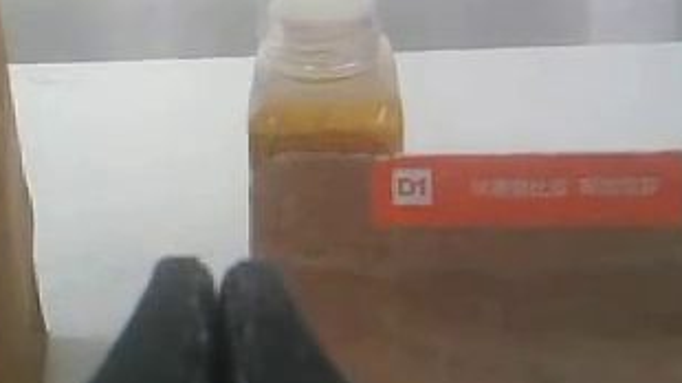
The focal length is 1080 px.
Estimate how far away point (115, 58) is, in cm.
85.1
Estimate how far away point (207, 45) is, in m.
0.841
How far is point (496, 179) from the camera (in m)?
0.223
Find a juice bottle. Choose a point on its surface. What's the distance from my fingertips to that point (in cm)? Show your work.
Where the fingertips would meet: at (207, 340), depth: about 12.0 cm
Juice bottle: at (324, 78), depth: about 36.8 cm
Ahead = object depth - fingertip depth = 36.8 - 12.0 = 24.8 cm
Right of the fingertips: about 3.9 cm
Down from the fingertips: about -2.3 cm
Total distance = sqrt(ahead^2 + right^2 + down^2) = sqrt(24.8^2 + 3.9^2 + (-2.3)^2) = 25.2 cm
